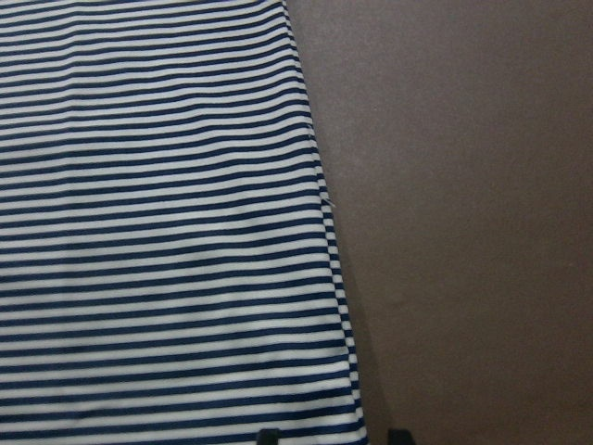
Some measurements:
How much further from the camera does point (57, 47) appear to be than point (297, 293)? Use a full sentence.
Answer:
The extra depth of point (57, 47) over point (297, 293) is 0.045 metres.
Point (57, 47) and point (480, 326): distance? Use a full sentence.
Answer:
Measured in 3D, the distance from point (57, 47) to point (480, 326) is 0.246 metres.
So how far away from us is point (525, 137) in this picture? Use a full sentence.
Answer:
Measured from the camera, point (525, 137) is 0.198 metres away.
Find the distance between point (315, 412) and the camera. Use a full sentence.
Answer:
Seen from the camera, point (315, 412) lies at a depth of 0.162 metres.
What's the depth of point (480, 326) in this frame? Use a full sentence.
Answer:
Point (480, 326) is at a depth of 0.175 metres.
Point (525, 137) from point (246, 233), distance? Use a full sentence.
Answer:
The real-world distance between point (525, 137) and point (246, 233) is approximately 0.135 metres.
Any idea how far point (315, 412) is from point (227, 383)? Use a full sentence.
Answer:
The vector from point (315, 412) to point (227, 383) has a length of 0.036 metres.
